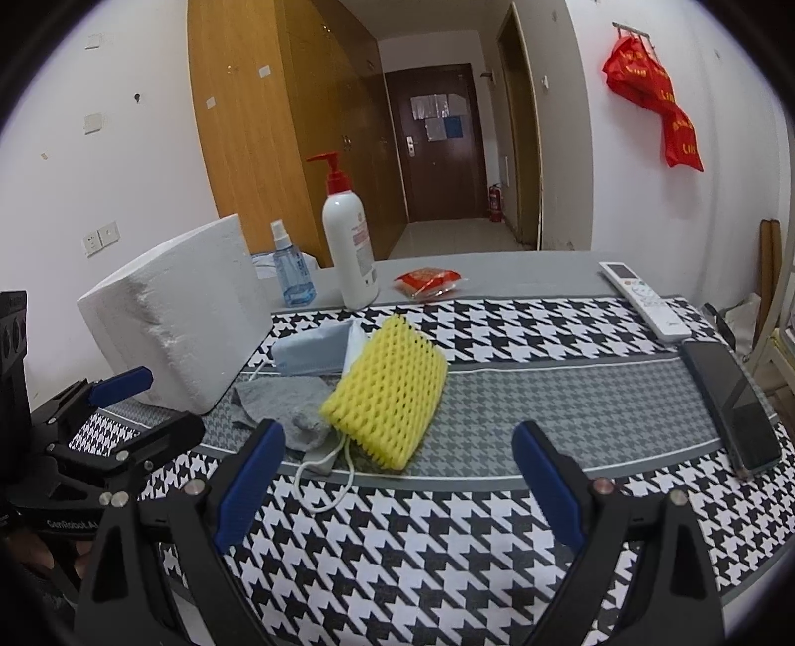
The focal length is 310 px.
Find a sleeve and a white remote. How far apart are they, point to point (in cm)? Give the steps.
Sleeve: pixel (388, 393), depth ≈ 19.7 cm
White remote: pixel (641, 298), depth ≈ 27.1 cm
Difference in the image plane ≈ 30.4 cm
Depth difference = 27.1 - 19.7 = 7.4 cm
Total distance = sqrt(difference in the image plane^2 + depth difference^2) = sqrt(30.4^2 + 7.4^2) = 31.3 cm
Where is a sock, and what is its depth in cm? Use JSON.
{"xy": [283, 403], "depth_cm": 23.5}
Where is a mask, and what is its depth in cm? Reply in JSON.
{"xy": [313, 353], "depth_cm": 26.3}
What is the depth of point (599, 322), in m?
0.282
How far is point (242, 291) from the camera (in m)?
0.321
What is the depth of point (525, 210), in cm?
240.5
